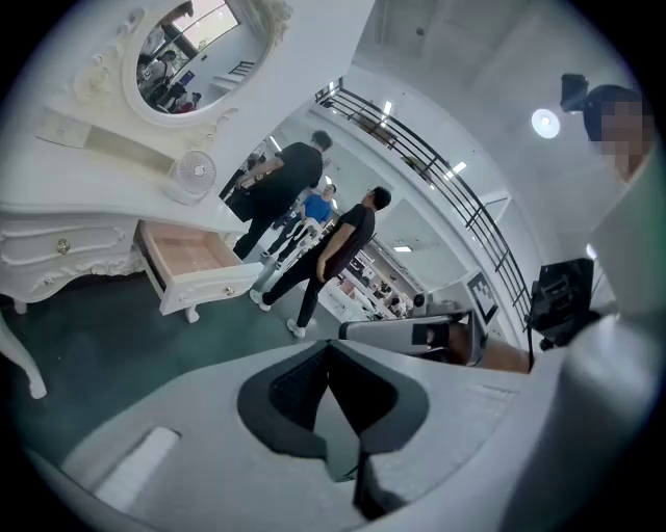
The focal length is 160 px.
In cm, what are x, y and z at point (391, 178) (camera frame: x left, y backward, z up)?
(-111.2, -260.6, 161.5)

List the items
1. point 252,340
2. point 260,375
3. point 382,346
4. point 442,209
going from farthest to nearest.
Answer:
point 442,209 > point 252,340 > point 382,346 > point 260,375

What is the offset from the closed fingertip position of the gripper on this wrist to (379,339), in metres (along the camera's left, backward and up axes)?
(-0.032, -0.013, -0.010)

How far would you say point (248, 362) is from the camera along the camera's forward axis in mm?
72

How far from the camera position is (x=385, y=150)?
252.1cm

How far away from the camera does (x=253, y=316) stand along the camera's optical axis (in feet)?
4.443

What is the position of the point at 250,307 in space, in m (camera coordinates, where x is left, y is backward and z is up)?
(0.802, -1.418, -0.417)

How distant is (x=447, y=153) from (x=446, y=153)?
2.4cm

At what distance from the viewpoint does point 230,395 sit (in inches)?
1.78

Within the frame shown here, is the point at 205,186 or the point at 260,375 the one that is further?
the point at 205,186

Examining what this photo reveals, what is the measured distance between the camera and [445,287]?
0.516 ft

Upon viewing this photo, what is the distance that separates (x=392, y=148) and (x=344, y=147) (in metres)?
1.056

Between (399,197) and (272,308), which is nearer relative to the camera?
(272,308)

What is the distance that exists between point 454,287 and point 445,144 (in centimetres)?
422.8

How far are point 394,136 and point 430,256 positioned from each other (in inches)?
115.17

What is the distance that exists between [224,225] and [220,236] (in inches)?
2.27

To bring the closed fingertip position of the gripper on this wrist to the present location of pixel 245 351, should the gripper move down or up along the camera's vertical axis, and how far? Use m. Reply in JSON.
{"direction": "down", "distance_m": 0.590}

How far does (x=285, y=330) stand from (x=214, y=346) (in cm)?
83.4

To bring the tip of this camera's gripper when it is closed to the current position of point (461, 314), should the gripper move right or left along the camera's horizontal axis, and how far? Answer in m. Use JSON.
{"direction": "right", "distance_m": 0.121}

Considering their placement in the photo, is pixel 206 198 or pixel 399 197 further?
pixel 399 197

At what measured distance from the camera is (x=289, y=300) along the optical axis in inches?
85.45

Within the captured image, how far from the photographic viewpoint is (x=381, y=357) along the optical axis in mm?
78

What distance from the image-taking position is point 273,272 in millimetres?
2535

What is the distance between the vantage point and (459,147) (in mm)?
2369

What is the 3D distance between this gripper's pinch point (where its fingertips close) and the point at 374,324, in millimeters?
34

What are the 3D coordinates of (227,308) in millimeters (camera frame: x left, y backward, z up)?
(880, -1160, -367)

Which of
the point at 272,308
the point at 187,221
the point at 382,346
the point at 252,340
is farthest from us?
the point at 272,308
